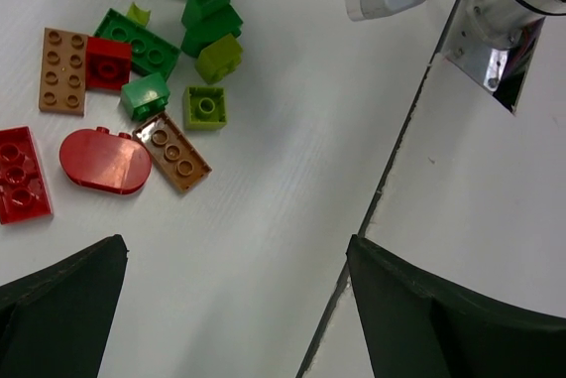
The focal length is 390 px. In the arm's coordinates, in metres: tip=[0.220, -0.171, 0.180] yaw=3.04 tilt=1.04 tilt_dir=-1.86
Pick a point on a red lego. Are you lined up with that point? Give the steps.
Red lego: pixel (9, 156)
Spot straight below the gripper: (177, 251)
Gap right in the picture ≈ -0.121 m
Gap up in the picture ≈ 0.067 m
Picture right, in the arm's axes = (cos(yaw), sin(yaw)) = (cos(3.04), sin(3.04)) = (-0.995, 0.101)
Picture up, in the arm's axes = (-sin(yaw), cos(yaw)) = (-0.101, -0.995)
Move = gap right · picture right + gap up · picture up = -0.121 · (-0.995, 0.101) + 0.067 · (-0.101, -0.995) = (0.114, -0.079) m
Target = tip + move = (0.220, -0.171) + (0.114, -0.079) = (0.334, -0.250) m
Distance to move = √(0.114² + (-0.079)²) = 0.139 m
Lined up (within 0.02 m)? 0.139 ≥ 0.02, so no
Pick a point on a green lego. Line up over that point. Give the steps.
Green lego: pixel (203, 103)
Spot straight below the gripper: (177, 251)
Gap right in the picture ≈ 0.017 m
Gap up in the picture ≈ 0.121 m
Picture right, in the arm's axes = (cos(yaw), sin(yaw)) = (cos(3.04), sin(3.04)) = (-0.995, 0.101)
Picture up, in the arm's axes = (-sin(yaw), cos(yaw)) = (-0.101, -0.995)
Move = gap right · picture right + gap up · picture up = 0.017 · (-0.995, 0.101) + 0.121 · (-0.101, -0.995) = (-0.029, -0.119) m
Target = tip + move = (0.220, -0.171) + (-0.029, -0.119) = (0.191, -0.290) m
Distance to move = √((-0.029)² + (-0.119)²) = 0.122 m
Lined up before moving (within 0.02 m)? 0.122 ≥ 0.02, so no
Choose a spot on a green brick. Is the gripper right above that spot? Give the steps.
Green brick: pixel (155, 55)
Spot straight below the gripper: (177, 251)
Gap right in the picture ≈ -0.023 m
Gap up in the picture ≈ 0.160 m
Picture right, in the arm's axes = (cos(yaw), sin(yaw)) = (cos(3.04), sin(3.04)) = (-0.995, 0.101)
Picture up, in the arm's axes = (-sin(yaw), cos(yaw)) = (-0.101, -0.995)
Move = gap right · picture right + gap up · picture up = -0.023 · (-0.995, 0.101) + 0.160 · (-0.101, -0.995) = (0.007, -0.162) m
Target = tip + move = (0.220, -0.171) + (0.007, -0.162) = (0.227, -0.333) m
Distance to move = √(0.007² + (-0.162)²) = 0.162 m
Lined up (within 0.02 m)? 0.162 ≥ 0.02, so no
